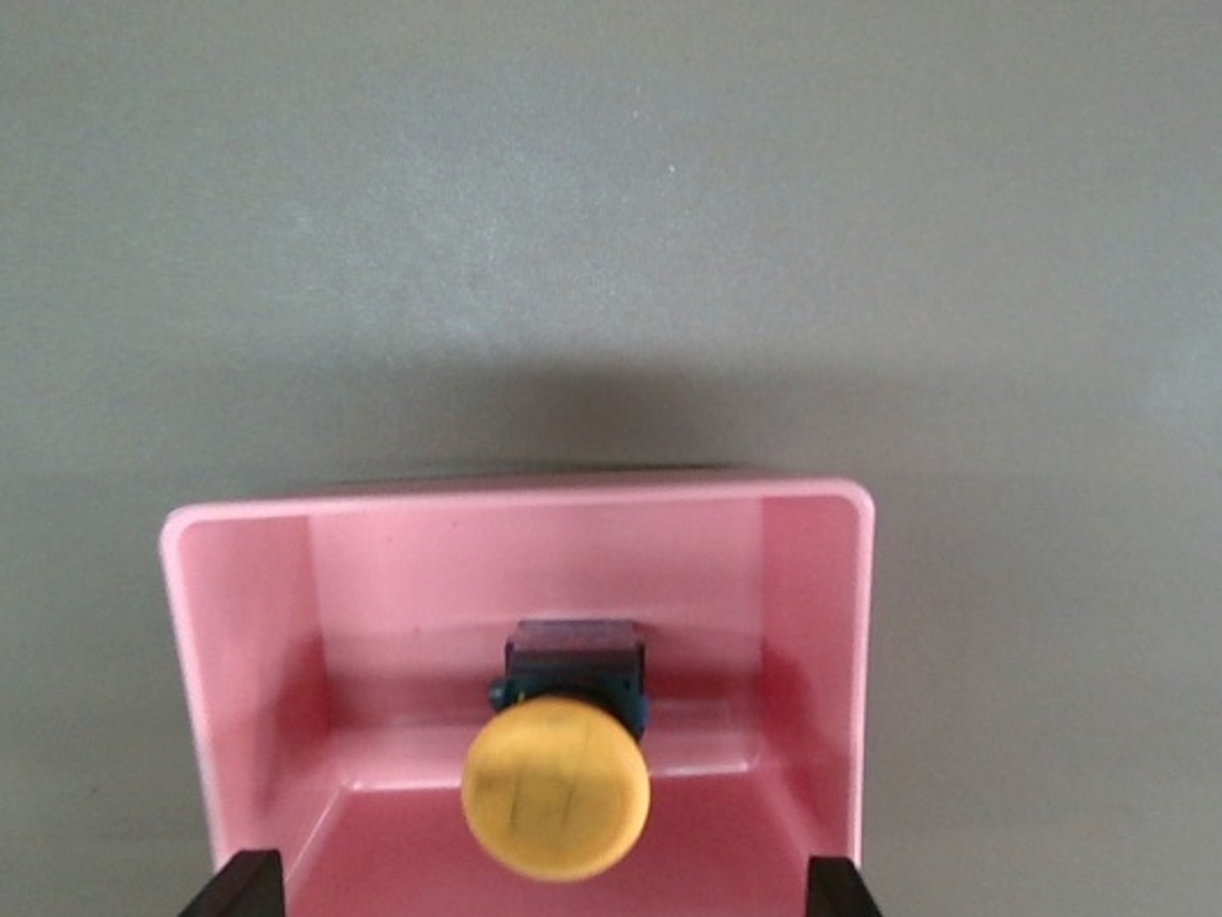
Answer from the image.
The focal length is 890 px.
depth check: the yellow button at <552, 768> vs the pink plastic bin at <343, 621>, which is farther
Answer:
the pink plastic bin
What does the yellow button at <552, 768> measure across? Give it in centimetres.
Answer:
3.8 centimetres
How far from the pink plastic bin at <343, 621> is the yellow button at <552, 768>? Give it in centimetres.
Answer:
10.0 centimetres
